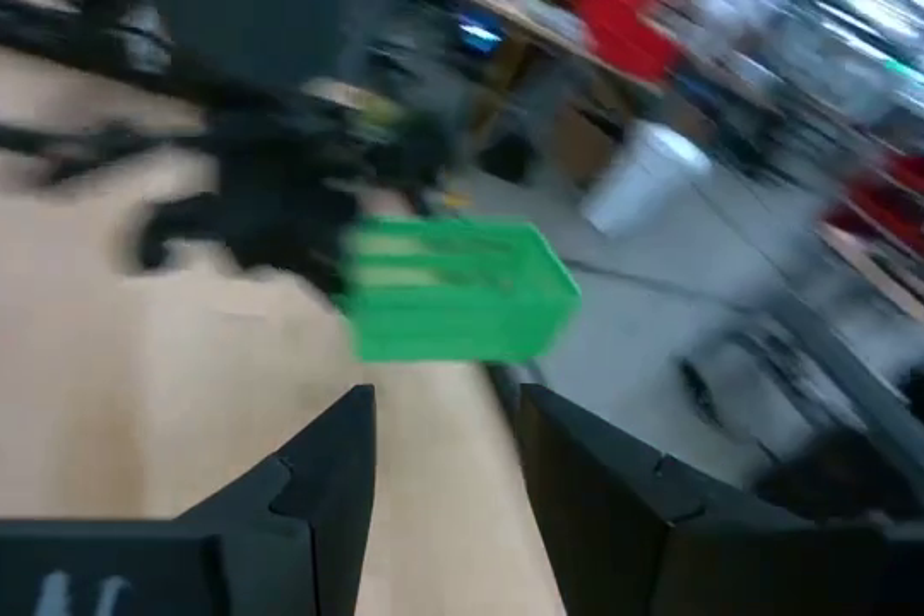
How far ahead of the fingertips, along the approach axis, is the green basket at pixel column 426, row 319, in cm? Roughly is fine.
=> 23 centimeters
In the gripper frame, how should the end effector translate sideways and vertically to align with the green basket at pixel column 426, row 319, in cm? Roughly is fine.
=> 1 centimeter to the right and 7 centimeters down
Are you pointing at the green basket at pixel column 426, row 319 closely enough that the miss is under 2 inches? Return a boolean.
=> false
